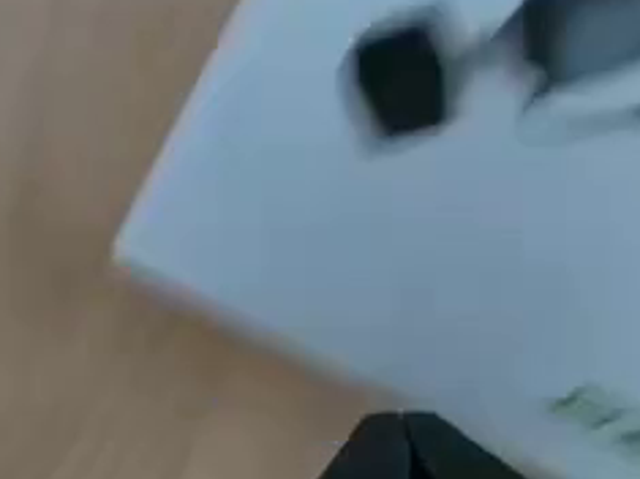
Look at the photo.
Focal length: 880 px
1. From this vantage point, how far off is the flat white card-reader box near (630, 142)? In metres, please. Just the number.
0.104
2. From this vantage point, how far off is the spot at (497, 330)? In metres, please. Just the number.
0.108
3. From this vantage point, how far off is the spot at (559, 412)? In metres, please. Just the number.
0.111
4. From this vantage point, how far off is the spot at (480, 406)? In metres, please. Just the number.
0.110
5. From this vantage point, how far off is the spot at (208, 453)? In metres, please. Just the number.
0.125
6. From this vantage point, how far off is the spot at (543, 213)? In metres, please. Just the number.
0.105
